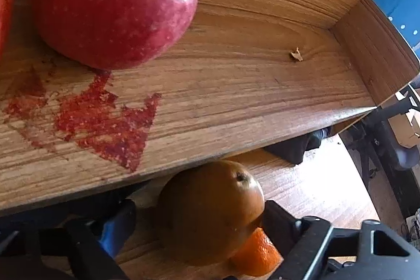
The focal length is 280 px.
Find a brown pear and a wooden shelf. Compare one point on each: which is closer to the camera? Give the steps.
Brown pear: pixel (210, 211), depth ≈ 11.6 cm
Wooden shelf: pixel (253, 72), depth ≈ 16.9 cm
Depths: 11.6 < 16.9
Answer: brown pear
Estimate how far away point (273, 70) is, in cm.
18.1
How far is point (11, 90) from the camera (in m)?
0.09
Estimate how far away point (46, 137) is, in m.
0.09
